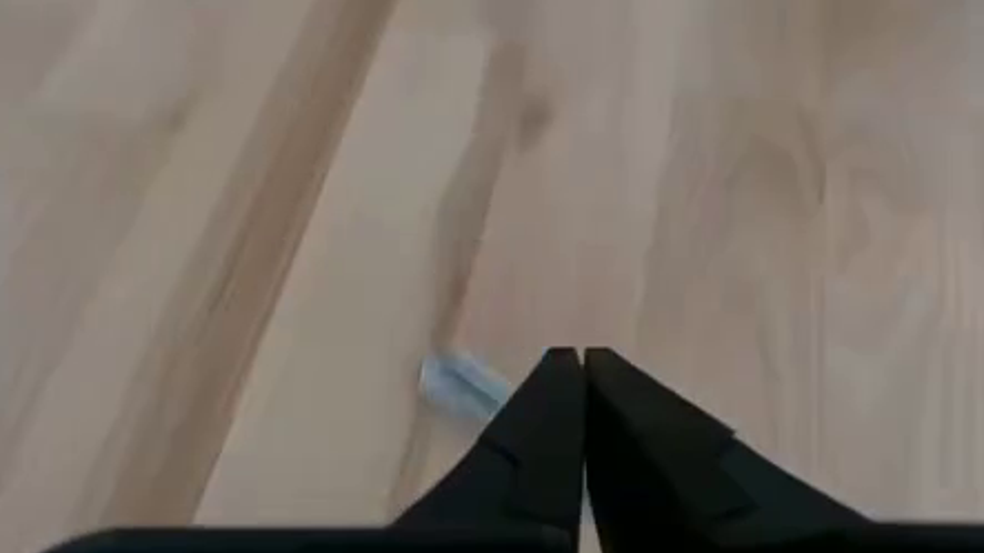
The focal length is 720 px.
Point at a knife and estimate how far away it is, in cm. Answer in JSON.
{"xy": [458, 383], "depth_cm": 18.0}
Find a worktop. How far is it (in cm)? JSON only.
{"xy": [862, 138], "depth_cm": 22.4}
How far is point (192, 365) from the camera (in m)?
0.18
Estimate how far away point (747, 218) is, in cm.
20.8
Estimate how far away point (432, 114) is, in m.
0.22
